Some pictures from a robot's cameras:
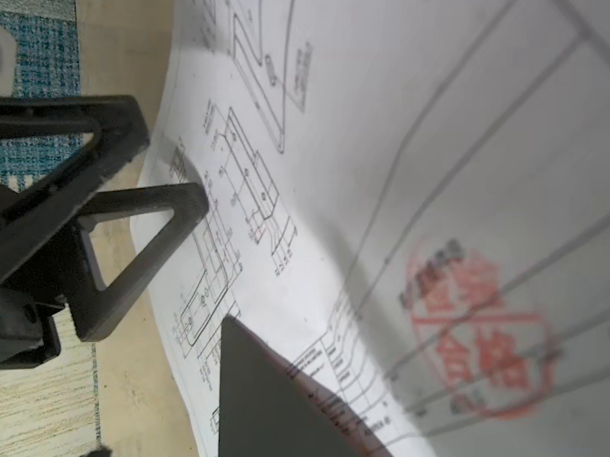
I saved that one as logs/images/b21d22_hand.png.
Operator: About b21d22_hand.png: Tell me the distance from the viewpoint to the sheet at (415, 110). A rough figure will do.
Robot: 10 cm
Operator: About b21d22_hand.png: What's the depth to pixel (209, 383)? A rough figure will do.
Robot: 21 cm
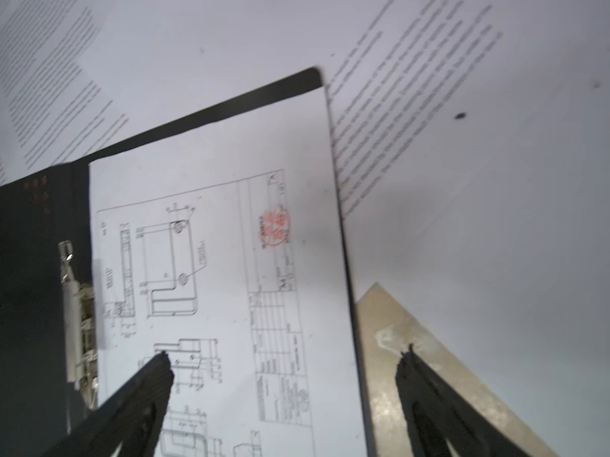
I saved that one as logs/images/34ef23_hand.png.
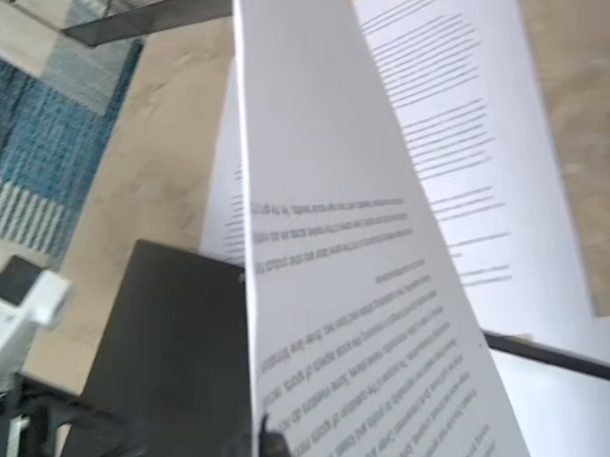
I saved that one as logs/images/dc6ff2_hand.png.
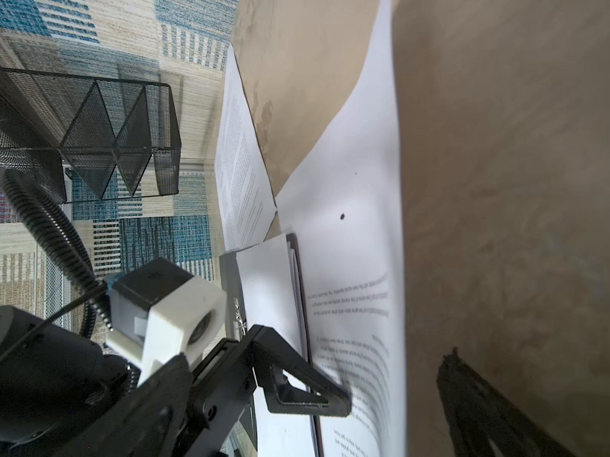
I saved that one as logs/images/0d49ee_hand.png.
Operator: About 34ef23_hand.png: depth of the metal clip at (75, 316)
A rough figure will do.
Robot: 21 cm
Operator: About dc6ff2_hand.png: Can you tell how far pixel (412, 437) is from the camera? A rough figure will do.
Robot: 13 cm
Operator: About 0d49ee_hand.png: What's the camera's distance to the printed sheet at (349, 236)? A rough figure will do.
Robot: 16 cm
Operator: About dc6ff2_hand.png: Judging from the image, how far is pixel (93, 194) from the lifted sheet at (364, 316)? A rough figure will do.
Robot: 64 cm
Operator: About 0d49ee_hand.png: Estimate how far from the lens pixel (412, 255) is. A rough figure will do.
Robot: 12 cm
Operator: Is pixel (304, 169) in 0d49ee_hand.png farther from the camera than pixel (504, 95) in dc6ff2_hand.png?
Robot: no
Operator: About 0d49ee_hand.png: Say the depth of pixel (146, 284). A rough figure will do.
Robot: 13 cm
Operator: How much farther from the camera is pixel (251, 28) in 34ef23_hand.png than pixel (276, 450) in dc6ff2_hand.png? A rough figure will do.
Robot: 8 cm
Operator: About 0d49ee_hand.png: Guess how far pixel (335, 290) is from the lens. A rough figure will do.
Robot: 18 cm
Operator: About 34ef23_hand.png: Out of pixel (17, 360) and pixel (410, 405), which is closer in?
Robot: pixel (410, 405)
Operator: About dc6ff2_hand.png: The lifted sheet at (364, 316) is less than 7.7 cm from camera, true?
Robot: no
